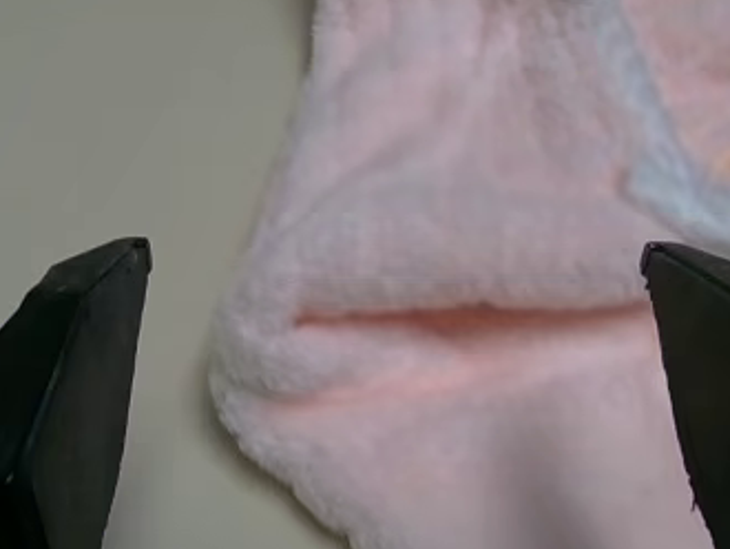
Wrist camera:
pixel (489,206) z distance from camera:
181 millimetres.
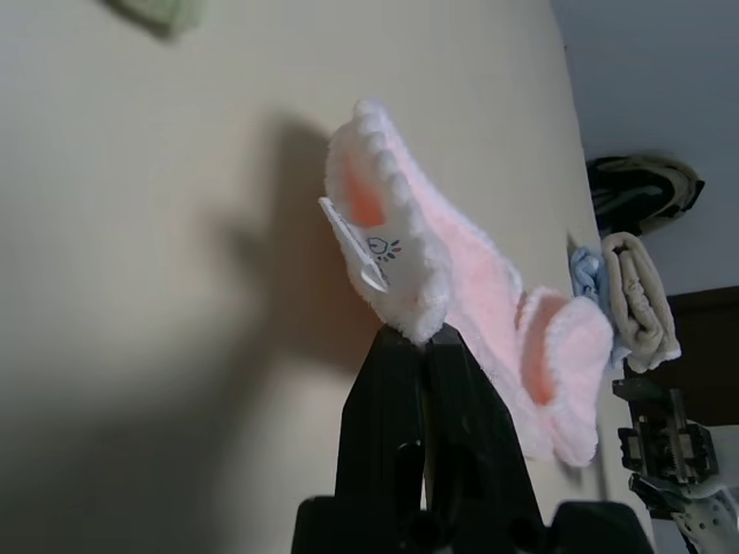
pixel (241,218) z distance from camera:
146 millimetres.
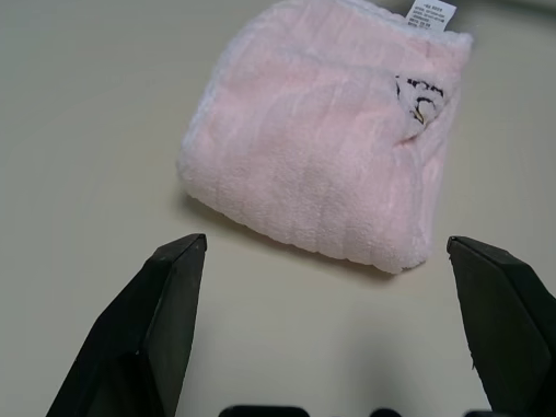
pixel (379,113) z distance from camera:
205 millimetres.
